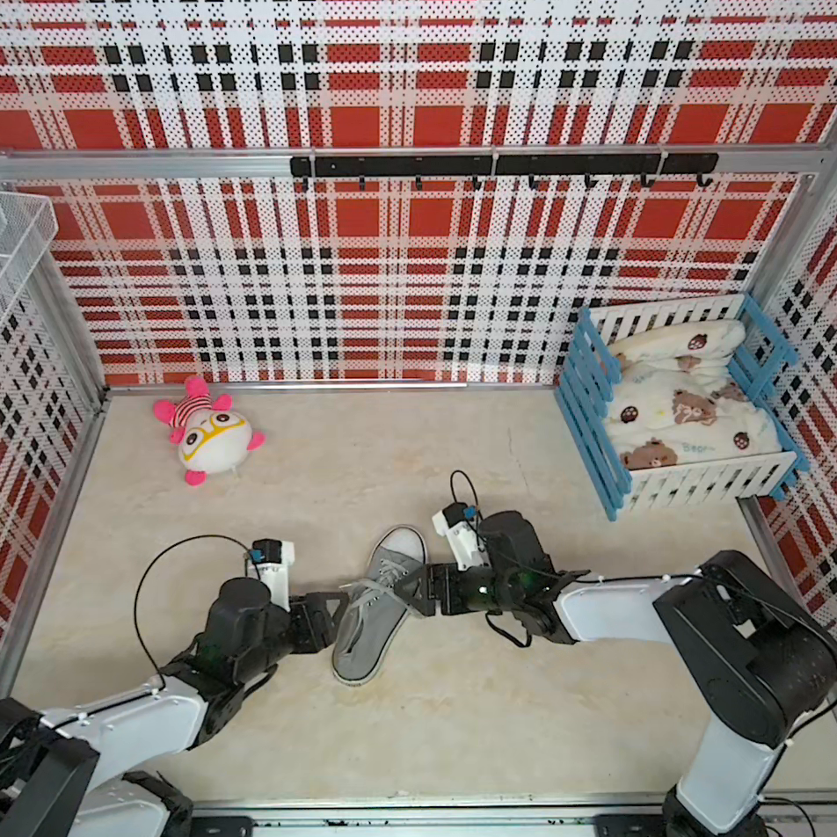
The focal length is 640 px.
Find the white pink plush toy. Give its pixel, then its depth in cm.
(209, 435), 106.1 cm
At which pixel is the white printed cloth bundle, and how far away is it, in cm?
(674, 398), 106.3 cm
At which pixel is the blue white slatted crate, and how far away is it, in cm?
(652, 491), 102.1 cm
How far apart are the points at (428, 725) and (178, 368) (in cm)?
80.9
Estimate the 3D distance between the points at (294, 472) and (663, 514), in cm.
61.6
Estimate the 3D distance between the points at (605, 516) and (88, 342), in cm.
98.3
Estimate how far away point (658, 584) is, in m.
0.579
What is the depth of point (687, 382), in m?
1.106
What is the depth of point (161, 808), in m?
0.636
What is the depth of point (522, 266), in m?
1.096
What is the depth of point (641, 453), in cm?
102.8
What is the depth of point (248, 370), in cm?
128.2
